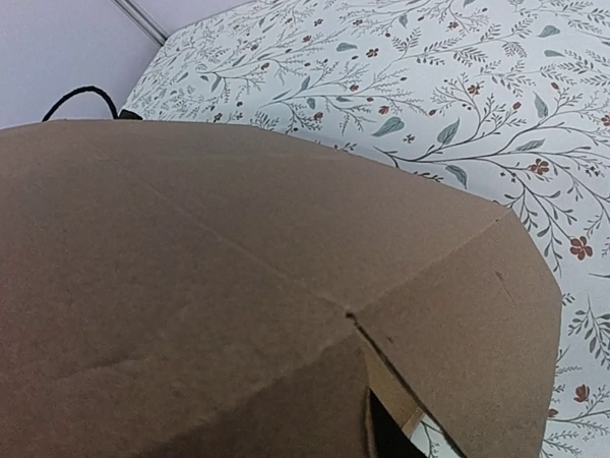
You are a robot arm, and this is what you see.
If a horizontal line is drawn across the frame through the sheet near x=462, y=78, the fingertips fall below it.
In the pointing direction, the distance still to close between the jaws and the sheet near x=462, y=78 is 271 millimeters.
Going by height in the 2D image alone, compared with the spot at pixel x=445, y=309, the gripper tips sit lower.
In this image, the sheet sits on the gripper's right.
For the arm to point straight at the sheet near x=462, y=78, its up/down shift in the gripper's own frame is 82 millimeters up.
